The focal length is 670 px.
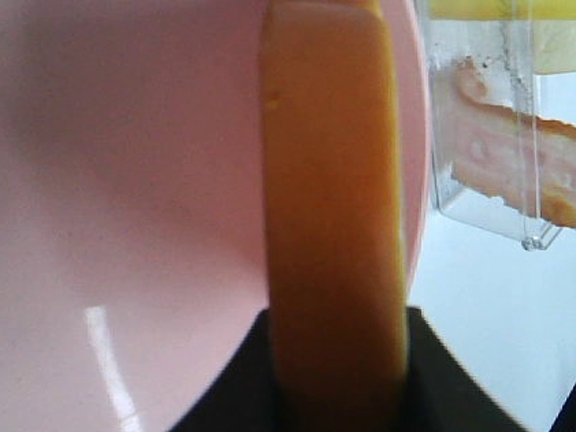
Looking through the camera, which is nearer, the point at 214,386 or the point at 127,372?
the point at 214,386

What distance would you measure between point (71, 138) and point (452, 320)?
241 millimetres

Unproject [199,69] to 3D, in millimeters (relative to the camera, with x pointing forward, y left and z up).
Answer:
(186, 24, 40)

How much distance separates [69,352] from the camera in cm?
17.2

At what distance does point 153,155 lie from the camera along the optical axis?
181 mm

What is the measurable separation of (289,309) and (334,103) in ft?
0.09

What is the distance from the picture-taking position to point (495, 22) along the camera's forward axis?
0.25 meters

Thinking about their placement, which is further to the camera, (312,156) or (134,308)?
(134,308)

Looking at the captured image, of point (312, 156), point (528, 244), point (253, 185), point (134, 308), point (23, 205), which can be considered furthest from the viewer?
point (528, 244)

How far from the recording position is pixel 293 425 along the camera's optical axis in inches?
3.51

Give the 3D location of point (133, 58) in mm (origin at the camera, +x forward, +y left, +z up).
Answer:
(170, 38, 40)

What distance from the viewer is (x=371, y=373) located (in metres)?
0.09

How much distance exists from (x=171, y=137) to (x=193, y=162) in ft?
0.04

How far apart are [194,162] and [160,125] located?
0.053ft

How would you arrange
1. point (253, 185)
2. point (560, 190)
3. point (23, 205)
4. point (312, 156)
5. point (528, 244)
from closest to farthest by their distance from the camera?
point (312, 156), point (23, 205), point (253, 185), point (560, 190), point (528, 244)

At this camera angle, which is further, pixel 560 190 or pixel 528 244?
pixel 528 244

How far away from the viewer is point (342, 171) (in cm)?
8.3

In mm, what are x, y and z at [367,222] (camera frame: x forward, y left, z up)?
(84, -10, -1)

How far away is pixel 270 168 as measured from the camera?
83 mm

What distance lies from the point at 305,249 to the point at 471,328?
305mm

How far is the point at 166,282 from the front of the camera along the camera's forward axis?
0.626 feet

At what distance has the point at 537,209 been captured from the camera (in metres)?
0.27
